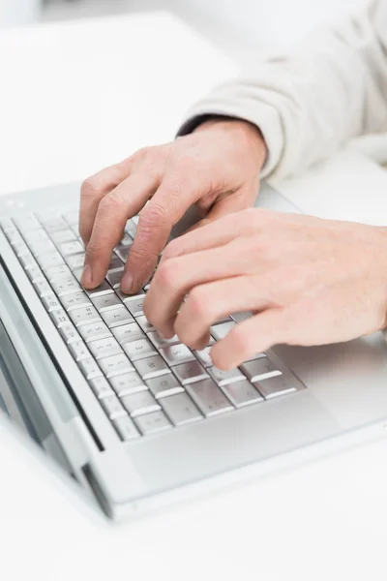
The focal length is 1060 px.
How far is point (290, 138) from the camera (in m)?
0.76
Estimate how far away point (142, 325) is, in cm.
59.4
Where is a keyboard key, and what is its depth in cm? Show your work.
Pixel: (209, 398)
Edges: (187, 385), (228, 411)
Span in pixels = √((228 − 187)² + (411 − 385)²) = 49 px
True span ≈ 2.5 cm
Depth = focal length × true span / span in pixels = 1060 × 2.5 / 49 = 54.1 cm
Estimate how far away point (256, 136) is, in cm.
74.6
